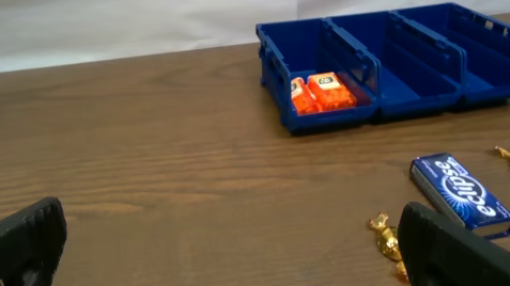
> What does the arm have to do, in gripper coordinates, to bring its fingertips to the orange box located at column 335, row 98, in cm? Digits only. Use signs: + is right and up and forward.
10.8, -10.7, 29.1
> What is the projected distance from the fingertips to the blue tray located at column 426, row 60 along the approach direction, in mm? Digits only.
348
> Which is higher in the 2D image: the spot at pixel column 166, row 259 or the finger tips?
The finger tips
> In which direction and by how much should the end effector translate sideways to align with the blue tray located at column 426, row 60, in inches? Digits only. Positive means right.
9.0
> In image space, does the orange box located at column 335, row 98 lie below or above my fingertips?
Above
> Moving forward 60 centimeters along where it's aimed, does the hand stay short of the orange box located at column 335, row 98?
No
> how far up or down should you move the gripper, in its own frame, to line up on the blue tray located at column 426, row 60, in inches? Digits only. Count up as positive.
-3.1
